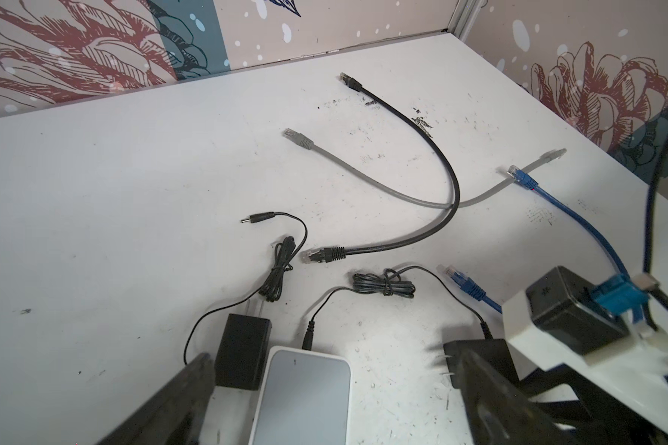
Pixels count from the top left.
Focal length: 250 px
side shift to align with the white switch seen at 303,399 ... left 2.2 centimetres
the white switch seen at 303,399 depth value ... 19.1 centimetres
